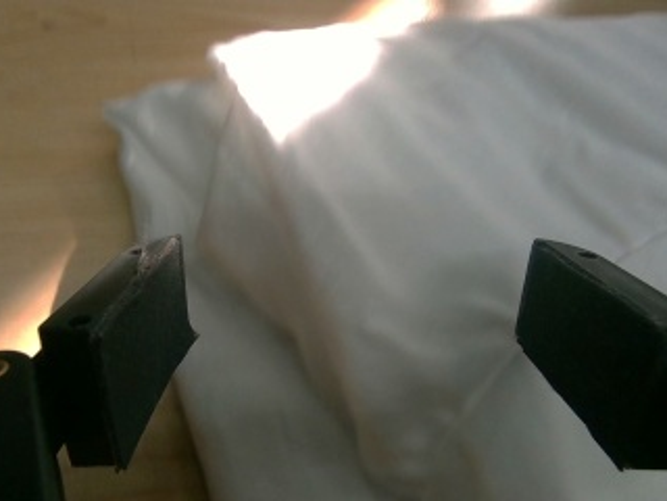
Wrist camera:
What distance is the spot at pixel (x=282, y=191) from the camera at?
Around 135 millimetres.
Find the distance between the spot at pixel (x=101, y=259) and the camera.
About 130 millimetres from the camera.
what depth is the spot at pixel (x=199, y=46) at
Roughly 186 millimetres.
